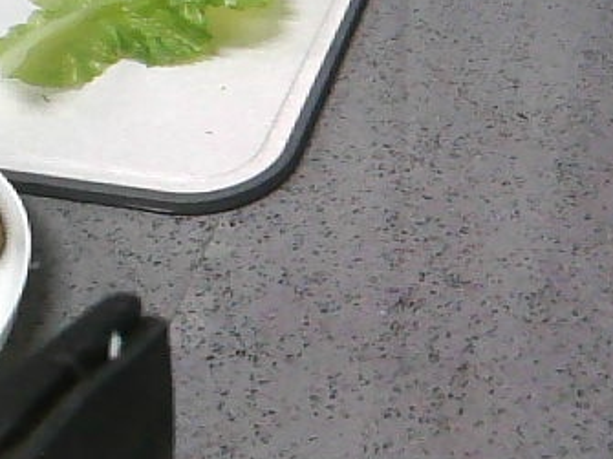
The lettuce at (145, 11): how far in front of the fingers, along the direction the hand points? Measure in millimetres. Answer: 354 millimetres
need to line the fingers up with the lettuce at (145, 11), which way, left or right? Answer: left
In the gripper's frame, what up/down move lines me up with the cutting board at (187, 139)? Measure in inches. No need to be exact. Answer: down 3 inches
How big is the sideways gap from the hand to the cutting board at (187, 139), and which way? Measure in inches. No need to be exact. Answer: left 4 inches
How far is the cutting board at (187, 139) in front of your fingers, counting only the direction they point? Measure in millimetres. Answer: 279 millimetres
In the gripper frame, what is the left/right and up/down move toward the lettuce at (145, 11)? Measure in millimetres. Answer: left 147 millimetres, then down 48 millimetres
